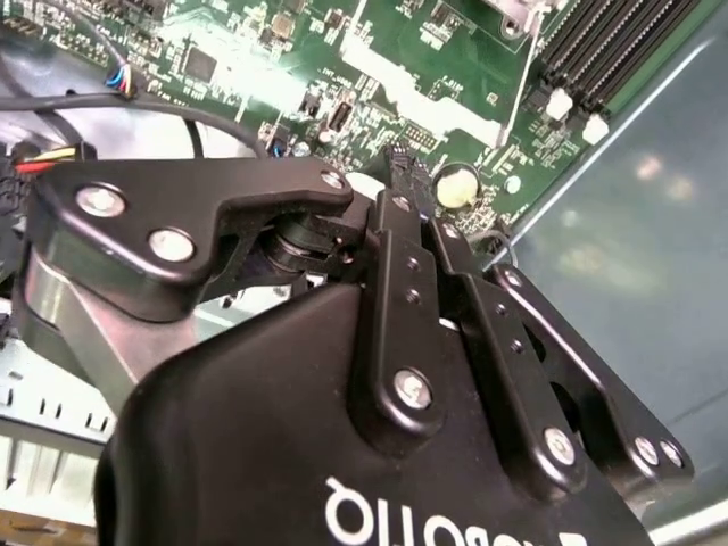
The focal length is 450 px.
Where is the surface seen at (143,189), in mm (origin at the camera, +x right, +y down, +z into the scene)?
(-38, -14, 79)

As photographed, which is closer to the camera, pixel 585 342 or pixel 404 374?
pixel 404 374

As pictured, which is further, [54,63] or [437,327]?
[54,63]

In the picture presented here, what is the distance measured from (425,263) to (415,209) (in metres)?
0.037

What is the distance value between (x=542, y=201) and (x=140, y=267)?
198mm

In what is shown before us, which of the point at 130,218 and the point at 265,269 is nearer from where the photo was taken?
the point at 130,218

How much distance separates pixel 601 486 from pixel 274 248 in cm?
8.8

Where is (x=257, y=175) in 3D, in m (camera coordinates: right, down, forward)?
(-0.024, -0.022, 0.103)

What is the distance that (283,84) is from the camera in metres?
0.184

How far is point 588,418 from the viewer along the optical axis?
0.101 m

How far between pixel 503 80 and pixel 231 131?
11.4 centimetres

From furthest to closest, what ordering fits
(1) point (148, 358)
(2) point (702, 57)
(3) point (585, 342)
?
1. (2) point (702, 57)
2. (3) point (585, 342)
3. (1) point (148, 358)

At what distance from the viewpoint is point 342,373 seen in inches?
2.90

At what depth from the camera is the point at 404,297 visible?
8.8cm

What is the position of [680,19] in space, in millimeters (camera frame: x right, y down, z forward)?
(122, -96, 170)

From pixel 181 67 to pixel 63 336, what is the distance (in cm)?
14.2

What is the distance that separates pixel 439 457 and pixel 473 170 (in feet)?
0.537

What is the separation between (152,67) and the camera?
17.9 cm

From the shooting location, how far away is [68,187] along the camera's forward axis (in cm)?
7.0

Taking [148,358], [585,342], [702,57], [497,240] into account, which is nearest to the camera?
[148,358]

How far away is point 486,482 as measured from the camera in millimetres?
70

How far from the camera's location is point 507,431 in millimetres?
76

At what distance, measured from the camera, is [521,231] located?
229mm
